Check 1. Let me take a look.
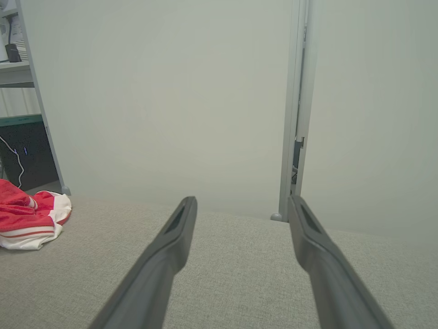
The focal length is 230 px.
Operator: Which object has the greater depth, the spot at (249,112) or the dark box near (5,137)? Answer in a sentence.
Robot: The dark box near (5,137) is the more distant one.
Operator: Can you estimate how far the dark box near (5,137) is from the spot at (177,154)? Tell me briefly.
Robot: Best guess: 135.2 cm.
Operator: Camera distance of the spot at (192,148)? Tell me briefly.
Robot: Close to 80.3 cm.
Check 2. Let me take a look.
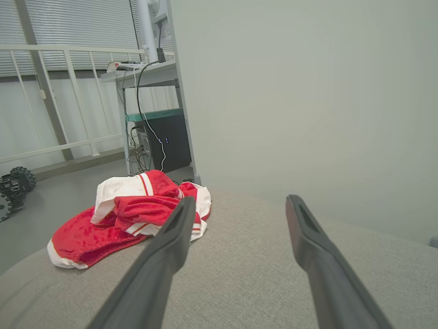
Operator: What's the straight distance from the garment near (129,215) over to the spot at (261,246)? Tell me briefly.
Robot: Looks like 21.8 cm.
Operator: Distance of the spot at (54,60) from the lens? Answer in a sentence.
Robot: The spot at (54,60) sits about 241.5 cm away.
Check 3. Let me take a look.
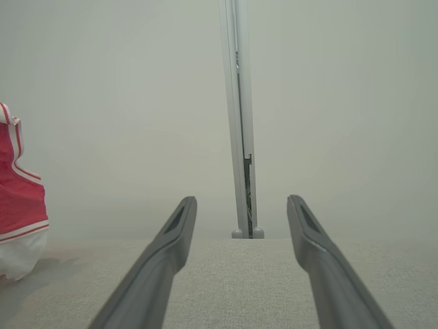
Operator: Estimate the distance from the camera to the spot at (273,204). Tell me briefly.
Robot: 74.4 cm.
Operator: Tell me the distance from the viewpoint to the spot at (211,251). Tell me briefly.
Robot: 43.6 cm.
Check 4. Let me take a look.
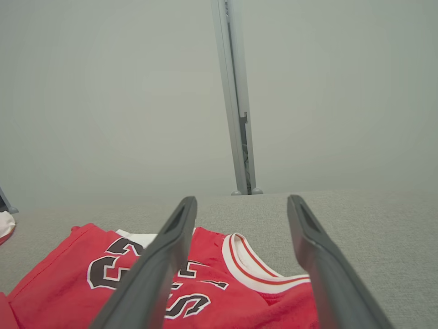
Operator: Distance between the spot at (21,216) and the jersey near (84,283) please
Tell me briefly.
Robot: Around 46.2 cm, point to point.
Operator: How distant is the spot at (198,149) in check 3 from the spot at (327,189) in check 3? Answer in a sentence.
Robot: They're about 43.4 cm apart.
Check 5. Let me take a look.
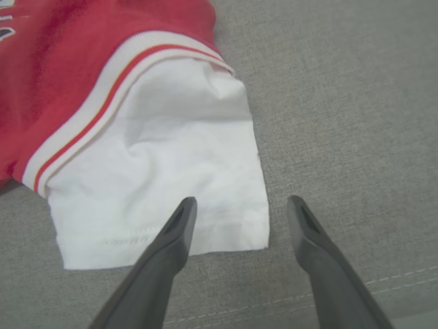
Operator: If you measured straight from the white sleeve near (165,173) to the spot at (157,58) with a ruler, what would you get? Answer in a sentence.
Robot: I get 5.6 cm.
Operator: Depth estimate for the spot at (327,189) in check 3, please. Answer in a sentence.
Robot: It's roughly 69.2 cm from the lens.
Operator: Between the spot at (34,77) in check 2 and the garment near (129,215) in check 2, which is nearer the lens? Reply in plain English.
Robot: The garment near (129,215) in check 2, by the look of it.
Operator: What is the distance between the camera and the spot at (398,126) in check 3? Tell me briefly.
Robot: Approximately 61.0 cm.
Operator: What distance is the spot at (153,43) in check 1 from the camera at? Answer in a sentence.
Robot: The depth is 75.7 cm.
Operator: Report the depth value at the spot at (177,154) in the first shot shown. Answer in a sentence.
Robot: I'd estimate 82.9 cm.
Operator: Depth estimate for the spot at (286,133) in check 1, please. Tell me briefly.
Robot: Looks like 68.2 cm.
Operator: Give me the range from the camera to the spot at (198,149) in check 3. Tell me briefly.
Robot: 74.3 cm from the camera.
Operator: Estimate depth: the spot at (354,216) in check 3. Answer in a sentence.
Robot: It's about 69.0 cm away.
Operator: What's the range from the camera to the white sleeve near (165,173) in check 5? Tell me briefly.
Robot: Maybe 12.6 cm.
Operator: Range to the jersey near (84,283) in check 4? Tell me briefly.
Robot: 24.3 cm, roughly.
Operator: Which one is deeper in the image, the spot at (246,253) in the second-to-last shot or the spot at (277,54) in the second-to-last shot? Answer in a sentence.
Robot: The spot at (277,54) in the second-to-last shot is the farther one.
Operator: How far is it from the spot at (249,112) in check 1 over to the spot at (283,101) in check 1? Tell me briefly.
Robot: Straight line: 10.3 cm.
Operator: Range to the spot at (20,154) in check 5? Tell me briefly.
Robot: Roughly 13.4 cm from the viewpoint.
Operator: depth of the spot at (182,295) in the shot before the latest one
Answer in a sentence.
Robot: I'd estimate 20.5 cm.
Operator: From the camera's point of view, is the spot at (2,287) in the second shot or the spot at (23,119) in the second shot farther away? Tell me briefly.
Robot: Looks like the spot at (23,119) in the second shot.
